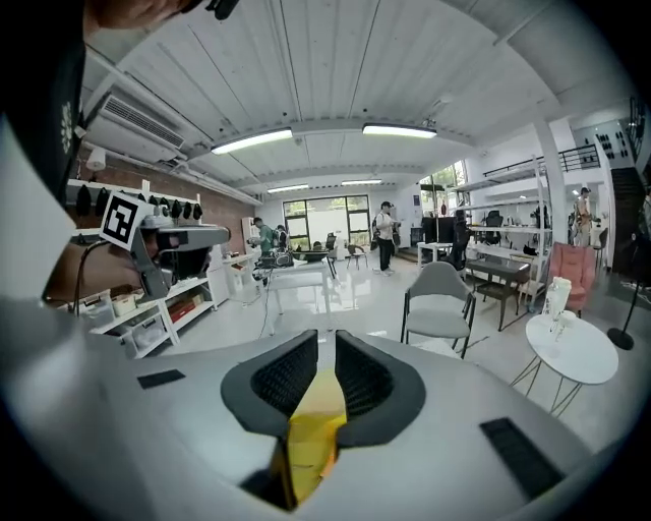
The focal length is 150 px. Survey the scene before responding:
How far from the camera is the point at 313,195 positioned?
4.67 m

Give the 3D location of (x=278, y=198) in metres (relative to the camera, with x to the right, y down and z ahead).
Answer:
(-1.570, -1.886, 4.781)

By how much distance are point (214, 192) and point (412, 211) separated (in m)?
6.25

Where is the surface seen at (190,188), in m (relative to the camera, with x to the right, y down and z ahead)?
(-2.927, -1.465, 2.553)

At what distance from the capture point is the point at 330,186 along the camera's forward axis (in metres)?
4.59

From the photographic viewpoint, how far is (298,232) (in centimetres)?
490.1

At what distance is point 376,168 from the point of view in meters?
3.90

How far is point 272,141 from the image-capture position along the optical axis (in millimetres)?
2398

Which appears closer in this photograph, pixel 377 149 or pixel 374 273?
pixel 377 149

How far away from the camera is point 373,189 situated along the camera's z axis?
190.49 inches

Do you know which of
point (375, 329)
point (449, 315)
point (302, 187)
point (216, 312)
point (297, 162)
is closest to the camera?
point (449, 315)

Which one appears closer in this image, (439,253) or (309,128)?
(309,128)

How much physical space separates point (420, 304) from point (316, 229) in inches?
144.47

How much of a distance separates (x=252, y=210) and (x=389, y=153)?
15.570 ft

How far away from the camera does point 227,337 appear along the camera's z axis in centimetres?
165.0

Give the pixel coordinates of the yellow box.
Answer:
(308, 440)

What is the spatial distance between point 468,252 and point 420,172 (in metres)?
2.75

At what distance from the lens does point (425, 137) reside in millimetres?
2314
